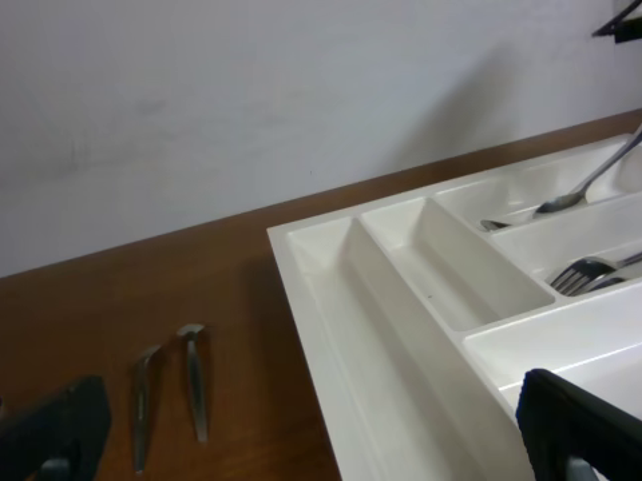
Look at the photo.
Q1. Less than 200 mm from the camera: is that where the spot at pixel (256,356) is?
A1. nope

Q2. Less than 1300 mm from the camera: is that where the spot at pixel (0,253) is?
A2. yep

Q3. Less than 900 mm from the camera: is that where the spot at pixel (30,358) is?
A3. yep

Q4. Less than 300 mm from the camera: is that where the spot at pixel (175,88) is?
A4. nope

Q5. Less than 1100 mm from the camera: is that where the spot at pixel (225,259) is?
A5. yep

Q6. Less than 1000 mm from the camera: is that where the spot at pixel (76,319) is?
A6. yep

